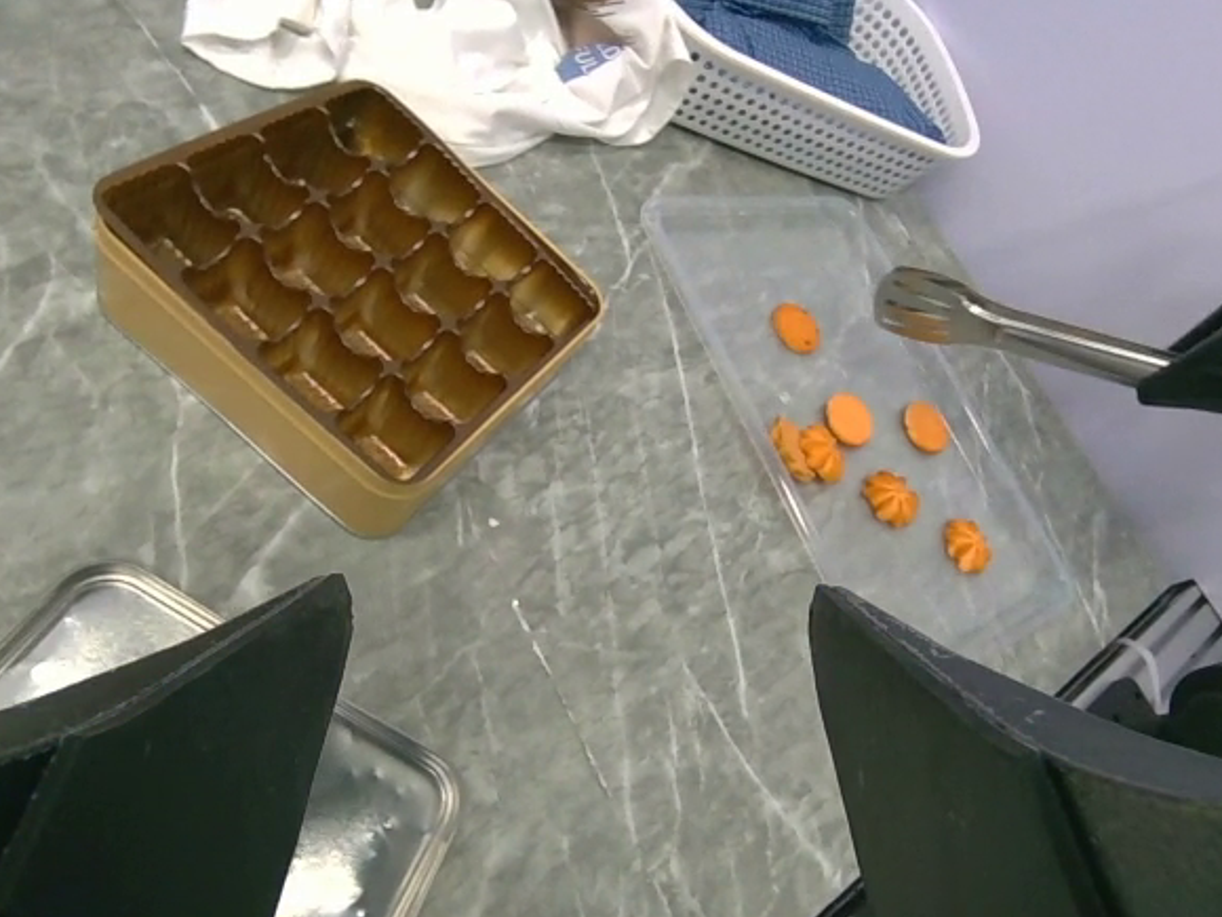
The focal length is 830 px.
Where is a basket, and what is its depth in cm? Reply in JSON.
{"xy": [742, 102], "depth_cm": 62.3}
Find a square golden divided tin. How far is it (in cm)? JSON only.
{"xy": [306, 260], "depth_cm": 39.9}
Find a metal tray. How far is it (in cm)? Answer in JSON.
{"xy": [382, 814], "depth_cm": 34.6}
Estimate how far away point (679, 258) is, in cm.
59.3
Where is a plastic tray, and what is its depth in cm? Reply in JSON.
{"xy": [742, 256], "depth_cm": 63.0}
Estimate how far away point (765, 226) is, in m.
0.661
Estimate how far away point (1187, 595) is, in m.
0.732
